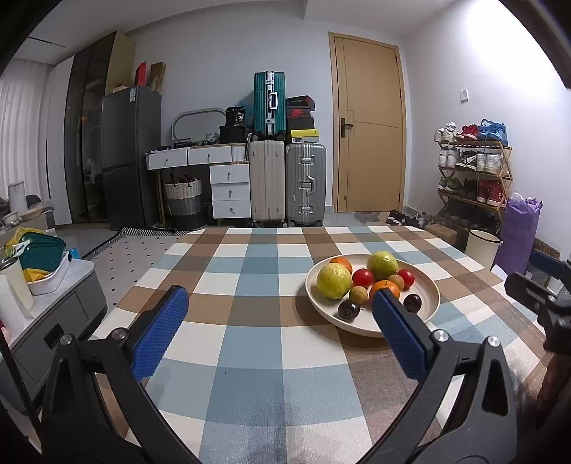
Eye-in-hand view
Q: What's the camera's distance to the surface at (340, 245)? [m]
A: I'd estimate 0.48 meters.
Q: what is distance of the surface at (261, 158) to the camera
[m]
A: Somewhere near 1.76 meters.
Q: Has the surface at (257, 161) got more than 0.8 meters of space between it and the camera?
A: Yes.
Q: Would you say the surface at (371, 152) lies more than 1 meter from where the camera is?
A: Yes.
